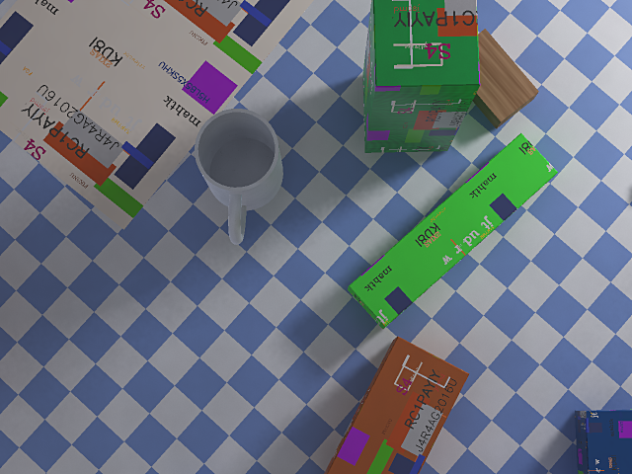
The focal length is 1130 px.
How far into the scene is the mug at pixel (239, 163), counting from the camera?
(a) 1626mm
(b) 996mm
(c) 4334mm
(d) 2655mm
b
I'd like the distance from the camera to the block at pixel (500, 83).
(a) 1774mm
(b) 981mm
b
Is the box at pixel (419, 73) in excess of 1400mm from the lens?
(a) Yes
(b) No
b
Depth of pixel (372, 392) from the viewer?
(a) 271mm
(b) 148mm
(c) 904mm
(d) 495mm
c
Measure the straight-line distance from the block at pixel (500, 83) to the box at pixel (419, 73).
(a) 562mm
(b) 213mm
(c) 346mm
b
